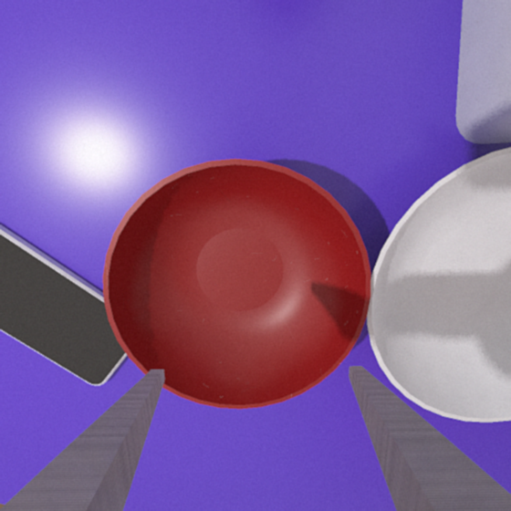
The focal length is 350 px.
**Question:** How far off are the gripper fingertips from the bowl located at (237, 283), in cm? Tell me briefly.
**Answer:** Approximately 13.4 cm.

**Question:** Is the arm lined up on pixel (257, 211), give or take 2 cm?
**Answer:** no

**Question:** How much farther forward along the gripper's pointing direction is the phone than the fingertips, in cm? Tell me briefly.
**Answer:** 12.7 cm from the fingertips.

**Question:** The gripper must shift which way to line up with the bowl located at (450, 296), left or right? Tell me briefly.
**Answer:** right

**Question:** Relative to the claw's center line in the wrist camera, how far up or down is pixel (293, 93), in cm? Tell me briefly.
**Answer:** Should be 11.1 cm up.

